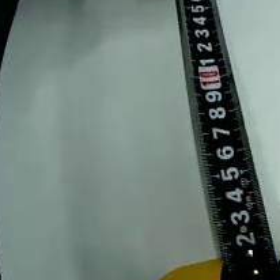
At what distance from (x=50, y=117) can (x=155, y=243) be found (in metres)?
0.105

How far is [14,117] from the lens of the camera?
8.09 inches

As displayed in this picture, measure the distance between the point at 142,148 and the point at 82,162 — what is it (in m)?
0.039

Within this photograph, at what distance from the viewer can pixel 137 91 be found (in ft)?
0.536

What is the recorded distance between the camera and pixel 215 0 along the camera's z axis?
5.93 inches

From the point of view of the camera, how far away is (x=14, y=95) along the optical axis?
0.212 metres

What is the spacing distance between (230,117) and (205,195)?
0.040 m

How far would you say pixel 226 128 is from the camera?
0.389ft

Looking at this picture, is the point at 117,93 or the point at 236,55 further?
the point at 117,93

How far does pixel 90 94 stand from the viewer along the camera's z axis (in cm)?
17.8

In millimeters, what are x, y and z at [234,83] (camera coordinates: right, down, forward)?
(43, -26, 127)

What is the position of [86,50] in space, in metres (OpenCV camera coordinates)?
(-0.040, -0.058, 0.190)

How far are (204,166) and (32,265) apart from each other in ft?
0.444

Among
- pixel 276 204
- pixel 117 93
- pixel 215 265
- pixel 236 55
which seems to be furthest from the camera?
pixel 117 93

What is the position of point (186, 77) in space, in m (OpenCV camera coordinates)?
(0.023, -0.032, 0.144)

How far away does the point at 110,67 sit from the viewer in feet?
0.580

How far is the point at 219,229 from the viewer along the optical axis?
0.352 feet

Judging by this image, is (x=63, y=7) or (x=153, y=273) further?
(x=63, y=7)

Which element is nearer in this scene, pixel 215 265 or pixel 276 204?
pixel 215 265

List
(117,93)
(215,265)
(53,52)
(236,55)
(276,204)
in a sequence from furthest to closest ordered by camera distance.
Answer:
(53,52), (117,93), (236,55), (276,204), (215,265)

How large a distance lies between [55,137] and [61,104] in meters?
0.022

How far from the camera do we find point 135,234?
5.68 inches

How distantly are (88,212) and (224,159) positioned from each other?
85 millimetres
